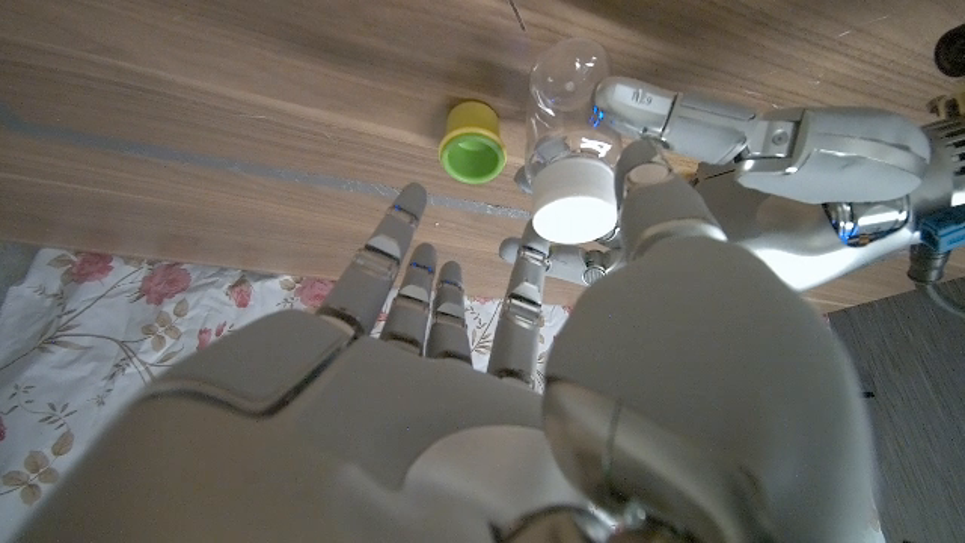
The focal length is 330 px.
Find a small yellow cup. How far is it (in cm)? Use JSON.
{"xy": [471, 148], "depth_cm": 26.9}
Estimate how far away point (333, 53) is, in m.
0.229
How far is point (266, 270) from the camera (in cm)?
52.3
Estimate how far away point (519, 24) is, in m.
0.214
